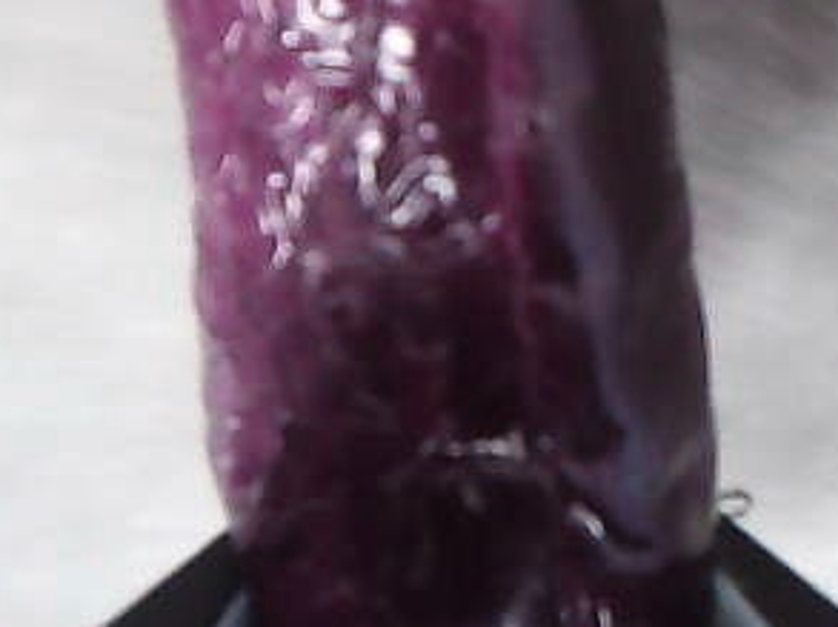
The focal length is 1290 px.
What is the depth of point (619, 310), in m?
0.095
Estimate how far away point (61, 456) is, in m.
0.185
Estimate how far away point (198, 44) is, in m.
0.095
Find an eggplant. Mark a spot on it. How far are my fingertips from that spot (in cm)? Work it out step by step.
Where the fingertips would meet: pixel (491, 536), depth ~ 13.4 cm
Eggplant: pixel (459, 393), depth ~ 9.5 cm
Forward = object depth - fingertip depth = 9.5 - 13.4 = -3.9 cm
Right of the fingertips ~ -0.2 cm
Down from the fingertips ~ -1.8 cm
Straight-line distance = sqrt(forward**2 + right**2 + down**2) = sqrt((-3.9)**2 + (-0.2)**2 + (-1.8)**2) = 4.3 cm
